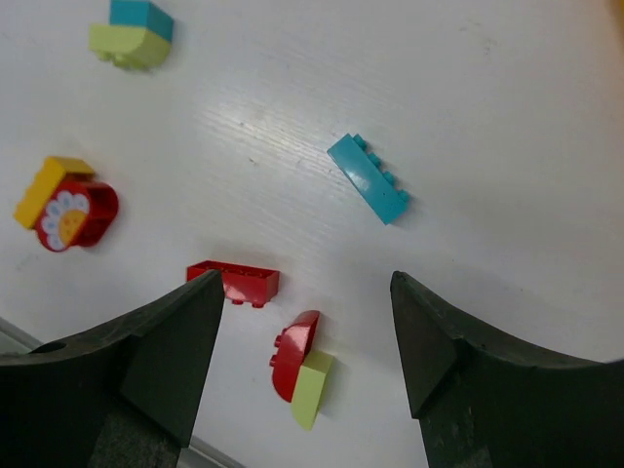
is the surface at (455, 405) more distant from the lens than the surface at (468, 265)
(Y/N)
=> N
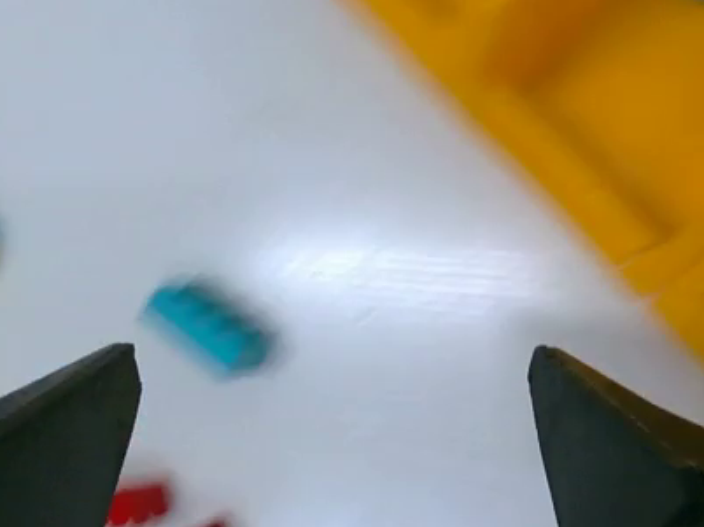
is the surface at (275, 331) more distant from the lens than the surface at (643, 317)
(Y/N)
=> Y
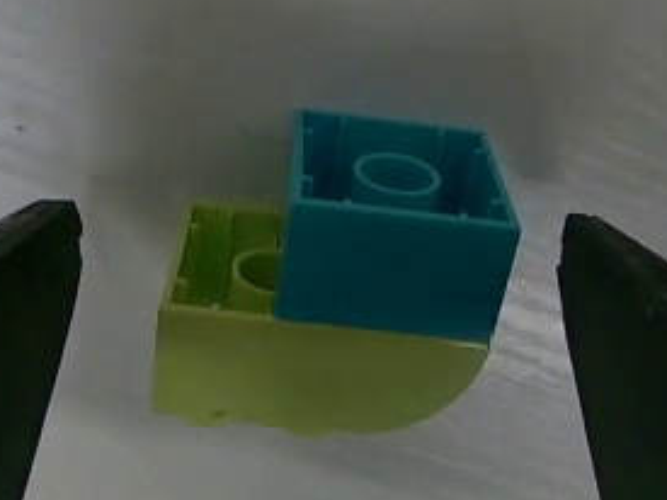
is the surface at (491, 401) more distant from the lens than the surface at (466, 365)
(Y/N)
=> Y
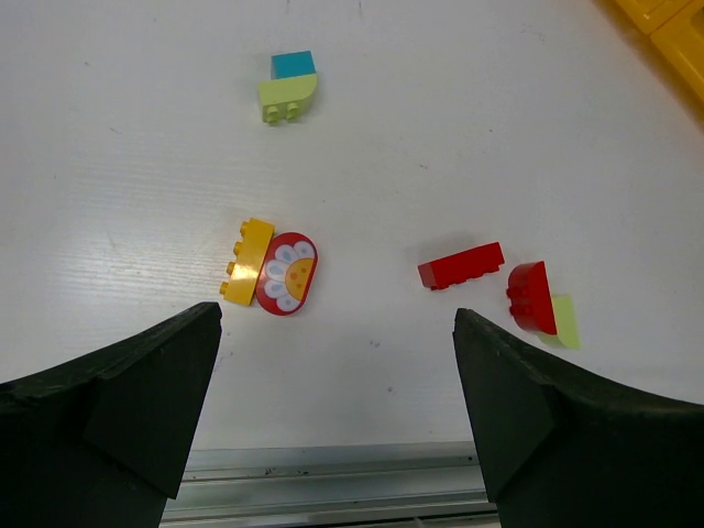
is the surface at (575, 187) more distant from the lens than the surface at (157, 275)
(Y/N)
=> Y
